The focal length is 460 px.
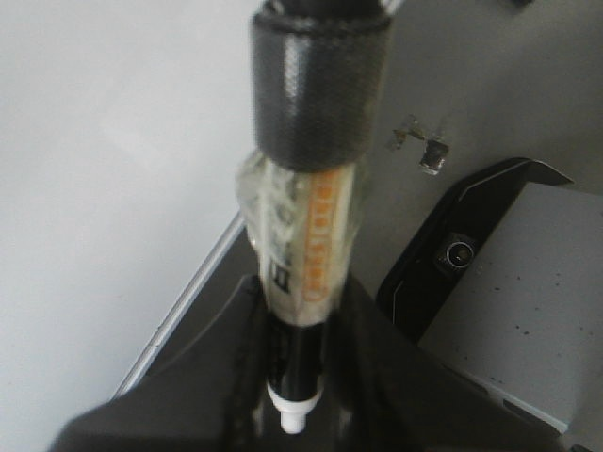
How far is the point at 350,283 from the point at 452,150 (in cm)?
103.0

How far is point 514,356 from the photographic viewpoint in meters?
0.624

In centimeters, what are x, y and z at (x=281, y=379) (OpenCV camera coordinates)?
(-0.5, 4.2, 11.0)

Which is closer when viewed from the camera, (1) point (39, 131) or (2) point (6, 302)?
(1) point (39, 131)

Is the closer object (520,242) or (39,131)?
(39,131)

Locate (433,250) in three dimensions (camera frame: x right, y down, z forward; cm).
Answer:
(26.7, 9.3, 94.1)

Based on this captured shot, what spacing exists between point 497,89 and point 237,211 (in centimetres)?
87.7

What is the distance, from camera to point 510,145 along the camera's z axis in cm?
106.2

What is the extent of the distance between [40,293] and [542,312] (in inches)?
23.57

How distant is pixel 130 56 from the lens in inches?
11.18

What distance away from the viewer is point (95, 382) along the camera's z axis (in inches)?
15.13

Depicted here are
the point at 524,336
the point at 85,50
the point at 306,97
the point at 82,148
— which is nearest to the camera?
the point at 306,97

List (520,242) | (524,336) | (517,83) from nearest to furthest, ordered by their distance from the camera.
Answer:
(524,336)
(520,242)
(517,83)

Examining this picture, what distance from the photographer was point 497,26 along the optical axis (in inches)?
42.69

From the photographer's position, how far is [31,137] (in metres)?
0.265

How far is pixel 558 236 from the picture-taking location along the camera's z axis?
2.276 feet

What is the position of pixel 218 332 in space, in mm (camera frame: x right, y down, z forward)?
(-16, 25, 89)

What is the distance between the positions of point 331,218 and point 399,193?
1.011m

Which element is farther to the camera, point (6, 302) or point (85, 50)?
point (6, 302)

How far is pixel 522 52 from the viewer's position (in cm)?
107.6

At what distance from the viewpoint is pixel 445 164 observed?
1069 mm

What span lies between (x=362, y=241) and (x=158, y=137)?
794 millimetres
